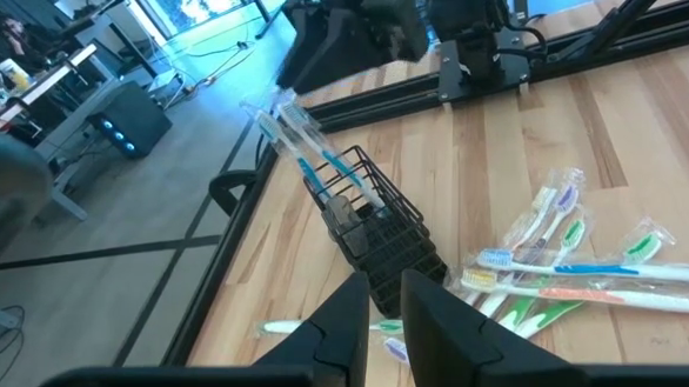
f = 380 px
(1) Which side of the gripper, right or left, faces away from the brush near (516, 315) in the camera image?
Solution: Left
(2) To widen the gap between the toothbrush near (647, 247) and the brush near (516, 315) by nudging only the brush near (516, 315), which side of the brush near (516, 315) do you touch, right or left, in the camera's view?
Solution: Right
